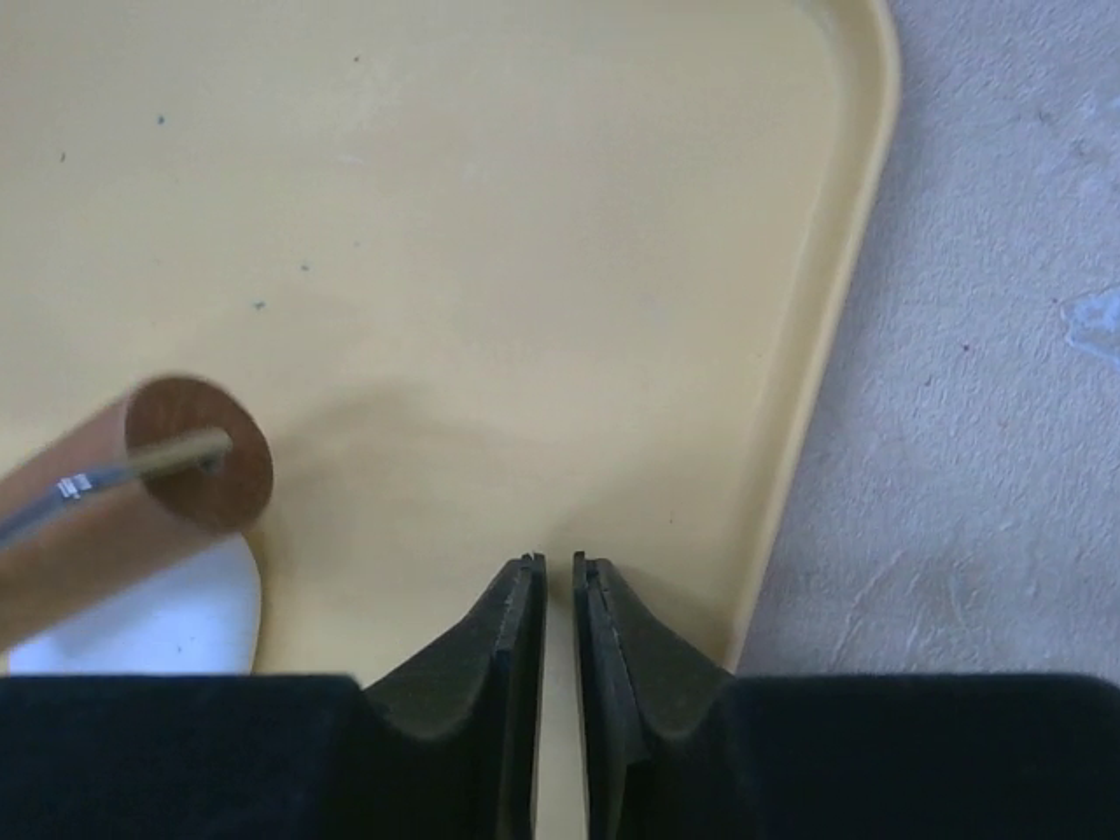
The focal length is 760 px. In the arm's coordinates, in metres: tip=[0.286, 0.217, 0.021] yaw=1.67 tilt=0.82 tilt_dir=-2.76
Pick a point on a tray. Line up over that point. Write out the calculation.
Tray: pixel (476, 219)
Where the gripper would land: (572, 556)
Gap right in the image ~ -0.019 m
Gap up in the image ~ 0.069 m
Image right, in the arm's axes = (cos(yaw), sin(yaw)) = (cos(1.67), sin(1.67)) = (-0.099, 0.995)
Image up, in the arm's axes = (-sin(yaw), cos(yaw)) = (-0.995, -0.099)
Move = gap right * image right + gap up * image up = -0.019 * (-0.099, 0.995) + 0.069 * (-0.995, -0.099) = (-0.067, -0.026) m
Target = tip + move = (0.286, 0.217) + (-0.067, -0.026) = (0.219, 0.191) m
Distance to move = sqrt((-0.067)**2 + (-0.026)**2) = 0.072 m
Lined up to begin with (within 0.02 m)? 0.072 >= 0.02, so no
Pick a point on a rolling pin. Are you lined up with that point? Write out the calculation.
Rolling pin: pixel (151, 482)
Where the gripper would land: (572, 556)
Gap right in the image ~ -0.049 m
Gap up in the image ~ 0.019 m
Image right, in the arm's axes = (cos(yaw), sin(yaw)) = (cos(1.67), sin(1.67)) = (-0.099, 0.995)
Image up, in the arm's axes = (-sin(yaw), cos(yaw)) = (-0.995, -0.099)
Move = gap right * image right + gap up * image up = -0.049 * (-0.099, 0.995) + 0.019 * (-0.995, -0.099) = (-0.014, -0.051) m
Target = tip + move = (0.286, 0.217) + (-0.014, -0.051) = (0.272, 0.166) m
Distance to move = sqrt((-0.014)**2 + (-0.051)**2) = 0.053 m
Lined up (within 0.02 m)? 0.053 >= 0.02, so no
